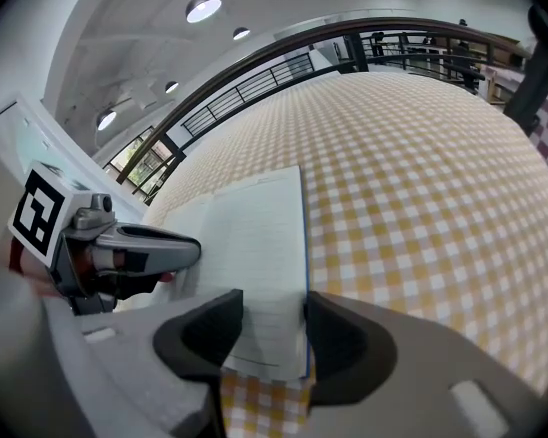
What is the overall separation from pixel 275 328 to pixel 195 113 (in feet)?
25.335

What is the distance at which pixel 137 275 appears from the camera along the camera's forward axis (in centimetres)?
10.9

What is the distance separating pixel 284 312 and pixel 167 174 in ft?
20.935

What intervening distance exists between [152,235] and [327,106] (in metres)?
0.387

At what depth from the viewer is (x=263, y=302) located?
0.113 metres

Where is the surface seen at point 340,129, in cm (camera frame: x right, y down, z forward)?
(10.3, -13.9, 20.2)

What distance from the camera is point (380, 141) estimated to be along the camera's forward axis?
0.155 m

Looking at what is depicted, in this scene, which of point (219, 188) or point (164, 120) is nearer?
point (219, 188)

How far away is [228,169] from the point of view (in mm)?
286

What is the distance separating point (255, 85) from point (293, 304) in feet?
23.789

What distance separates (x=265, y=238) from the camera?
5.82 inches

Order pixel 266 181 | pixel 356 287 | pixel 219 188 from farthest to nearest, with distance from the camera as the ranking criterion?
pixel 219 188 > pixel 266 181 > pixel 356 287

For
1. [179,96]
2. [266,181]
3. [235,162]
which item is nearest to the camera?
[266,181]

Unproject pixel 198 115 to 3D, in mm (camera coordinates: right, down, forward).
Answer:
(-3284, -4502, 5359)

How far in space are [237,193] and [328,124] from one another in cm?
19.3

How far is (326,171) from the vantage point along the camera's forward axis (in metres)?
0.166

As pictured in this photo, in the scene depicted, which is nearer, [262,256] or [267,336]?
[267,336]

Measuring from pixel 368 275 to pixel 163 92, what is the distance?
7.017m

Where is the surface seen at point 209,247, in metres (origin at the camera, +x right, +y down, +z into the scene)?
(-0.080, 0.035, 0.176)

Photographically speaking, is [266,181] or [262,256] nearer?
[262,256]

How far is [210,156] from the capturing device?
1.339 ft

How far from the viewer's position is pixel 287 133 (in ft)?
0.866

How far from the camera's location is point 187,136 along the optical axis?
582.5 centimetres
